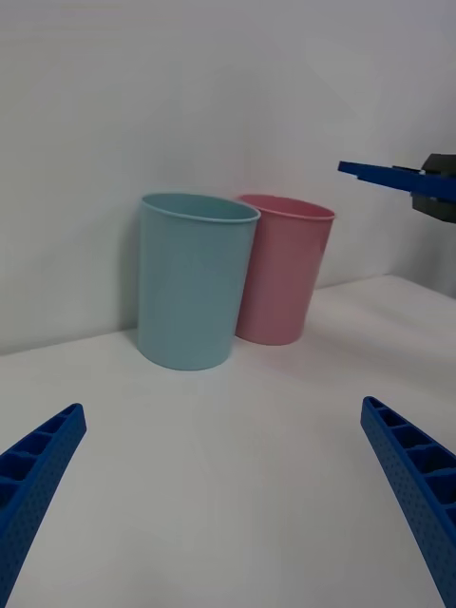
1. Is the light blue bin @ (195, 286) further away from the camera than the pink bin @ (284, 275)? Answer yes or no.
no
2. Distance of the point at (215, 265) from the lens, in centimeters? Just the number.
45.9
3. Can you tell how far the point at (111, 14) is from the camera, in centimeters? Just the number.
43.9
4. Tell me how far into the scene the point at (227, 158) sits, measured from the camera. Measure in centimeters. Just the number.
59.8
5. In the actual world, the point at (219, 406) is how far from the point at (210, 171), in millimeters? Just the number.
361
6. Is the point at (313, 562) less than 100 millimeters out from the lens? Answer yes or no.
no
